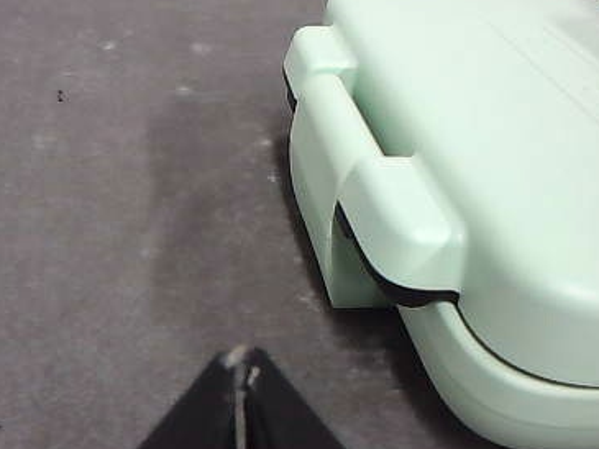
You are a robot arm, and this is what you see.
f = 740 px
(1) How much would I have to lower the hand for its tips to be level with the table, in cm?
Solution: 11.2
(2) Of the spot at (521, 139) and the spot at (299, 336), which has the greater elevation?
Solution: spot at (521, 139)
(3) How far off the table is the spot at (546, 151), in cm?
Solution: 8.7
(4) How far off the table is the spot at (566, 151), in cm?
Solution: 8.8
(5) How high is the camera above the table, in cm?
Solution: 20.4
